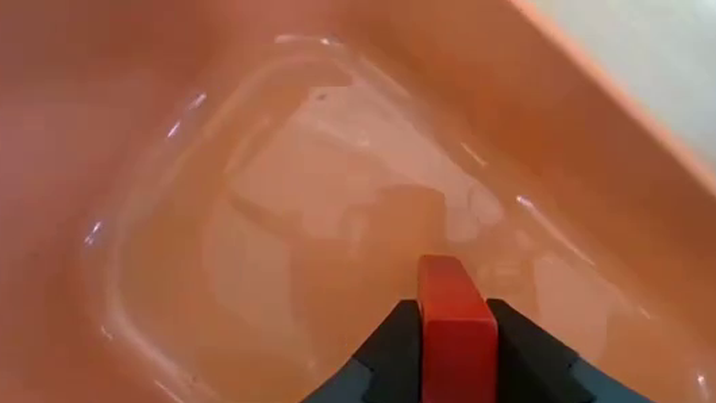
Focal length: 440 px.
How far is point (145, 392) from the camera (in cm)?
15.3
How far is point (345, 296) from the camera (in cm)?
15.5
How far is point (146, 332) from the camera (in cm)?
15.5
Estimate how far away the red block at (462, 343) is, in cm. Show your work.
True size ≈ 1.4 cm
Edges: (423, 345), (496, 343)
Size in pixels = sqrt((496 - 423)^2 + (345 - 343)^2) = 73 px
Distance from the camera = focal length * true size / size in pixels = 440 * 1.4 / 73 = 8.4 cm
